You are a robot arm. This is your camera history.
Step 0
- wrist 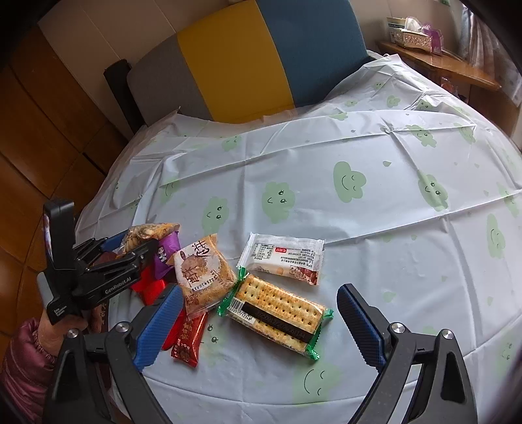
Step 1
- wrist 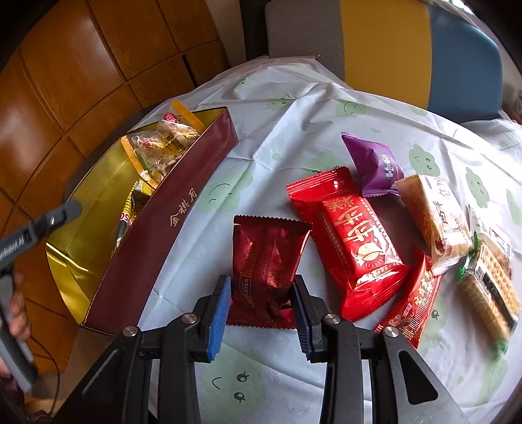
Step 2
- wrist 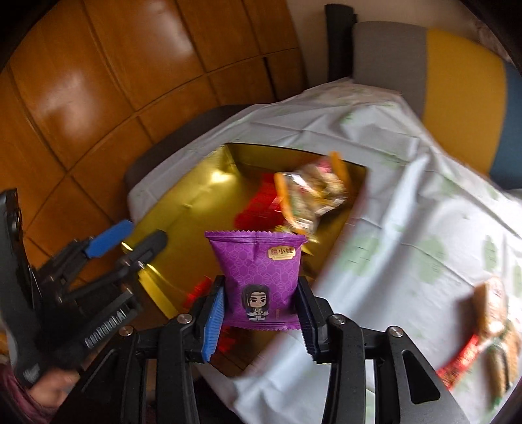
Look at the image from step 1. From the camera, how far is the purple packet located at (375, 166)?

13.7cm

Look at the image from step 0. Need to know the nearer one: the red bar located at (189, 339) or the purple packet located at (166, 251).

the red bar

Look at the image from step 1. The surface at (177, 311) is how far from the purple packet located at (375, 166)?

19.9cm

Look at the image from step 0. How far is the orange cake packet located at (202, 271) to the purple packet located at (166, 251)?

6.7cm

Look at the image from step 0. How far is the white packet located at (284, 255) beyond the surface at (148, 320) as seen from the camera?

13.5cm

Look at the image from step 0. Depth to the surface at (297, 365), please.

15.4cm

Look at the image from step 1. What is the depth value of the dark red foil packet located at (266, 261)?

11.3cm

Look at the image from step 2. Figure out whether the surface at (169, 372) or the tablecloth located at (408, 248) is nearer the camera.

the surface at (169, 372)

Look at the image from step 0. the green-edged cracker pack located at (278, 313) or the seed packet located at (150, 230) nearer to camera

the green-edged cracker pack

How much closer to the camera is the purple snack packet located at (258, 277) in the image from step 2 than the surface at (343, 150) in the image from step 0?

16.4cm

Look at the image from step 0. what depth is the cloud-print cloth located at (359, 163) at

24.7cm

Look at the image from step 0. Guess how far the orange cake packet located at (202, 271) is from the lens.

21.5cm

